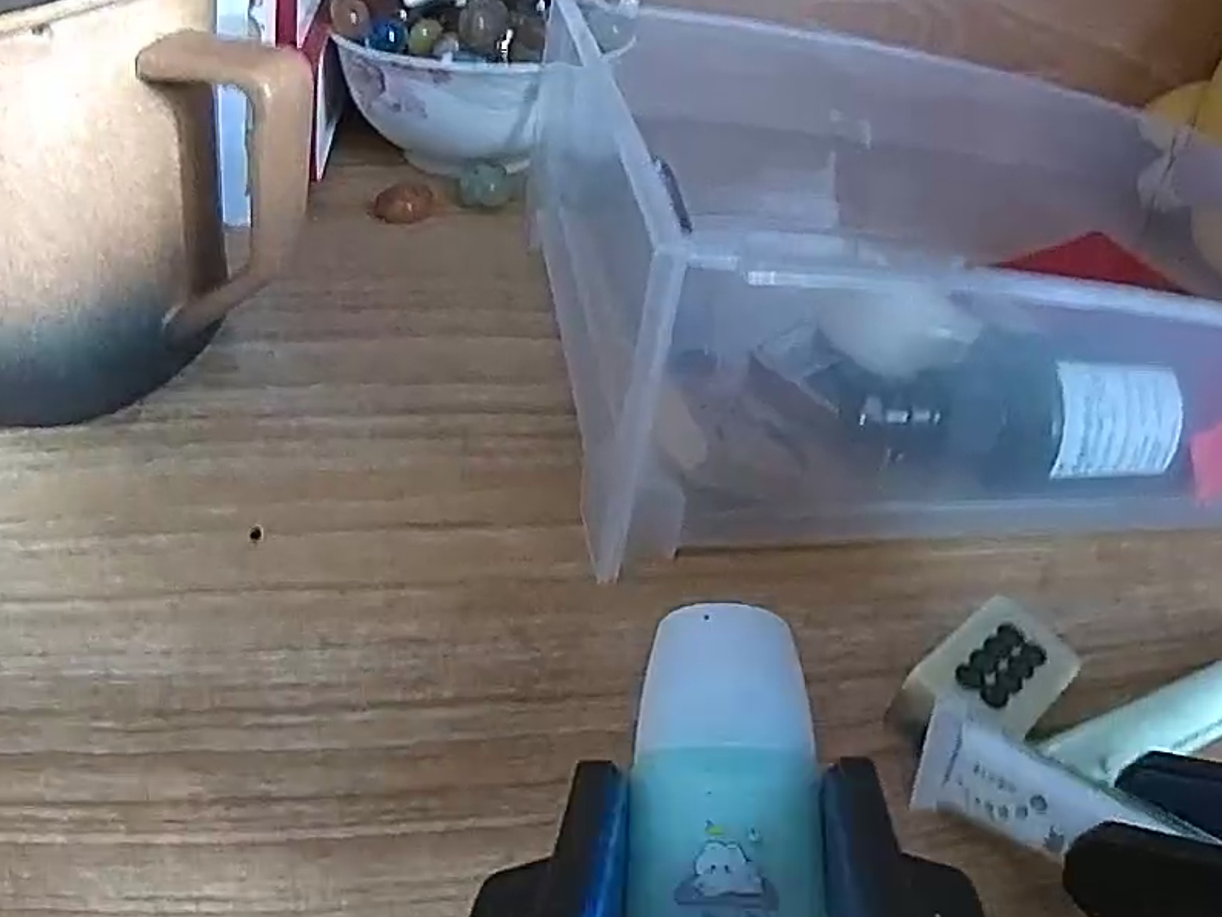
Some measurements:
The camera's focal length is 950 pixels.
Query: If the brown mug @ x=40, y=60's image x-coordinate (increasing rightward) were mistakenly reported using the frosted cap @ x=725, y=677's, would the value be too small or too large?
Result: Too large.
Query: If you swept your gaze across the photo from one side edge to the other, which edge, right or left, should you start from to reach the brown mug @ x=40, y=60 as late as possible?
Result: Right.
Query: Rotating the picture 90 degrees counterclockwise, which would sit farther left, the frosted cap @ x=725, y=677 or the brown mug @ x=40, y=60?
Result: The brown mug.
